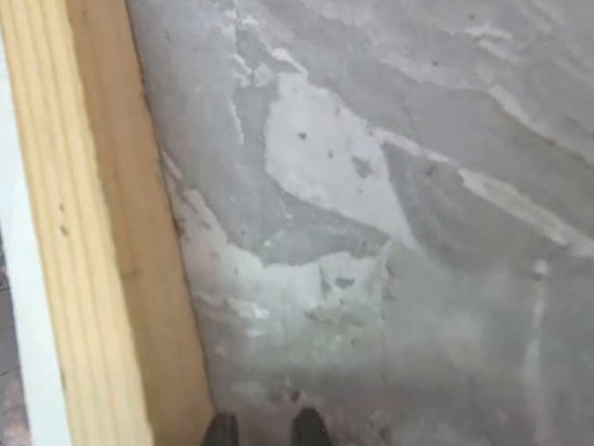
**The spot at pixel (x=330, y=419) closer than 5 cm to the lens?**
no

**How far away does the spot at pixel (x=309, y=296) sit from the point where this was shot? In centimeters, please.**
10.2

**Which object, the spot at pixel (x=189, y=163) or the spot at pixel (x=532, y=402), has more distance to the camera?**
spot at pixel (x=189, y=163)

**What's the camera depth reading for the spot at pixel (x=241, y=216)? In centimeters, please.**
10.6

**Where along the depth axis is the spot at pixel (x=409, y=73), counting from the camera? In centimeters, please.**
9.2

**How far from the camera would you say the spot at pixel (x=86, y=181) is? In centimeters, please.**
9.9

